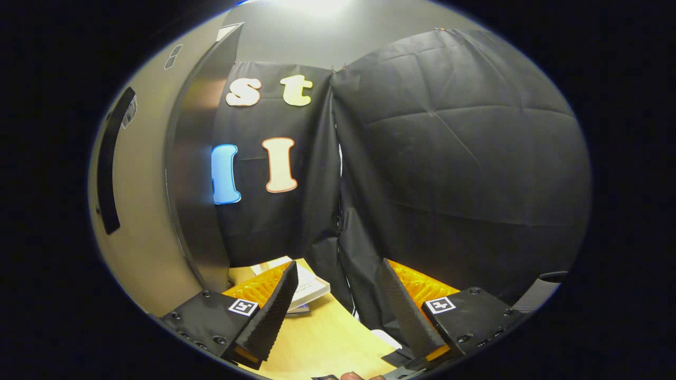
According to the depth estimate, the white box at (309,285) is 44.0 cm from the camera.
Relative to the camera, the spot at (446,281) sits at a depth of 45.6 cm.
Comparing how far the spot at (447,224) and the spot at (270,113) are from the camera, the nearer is the spot at (447,224).
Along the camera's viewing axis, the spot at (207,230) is 34.8 cm out.
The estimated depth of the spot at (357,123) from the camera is 75.0 cm.
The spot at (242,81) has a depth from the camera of 61.6 cm.
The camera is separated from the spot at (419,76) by 43.4 cm.
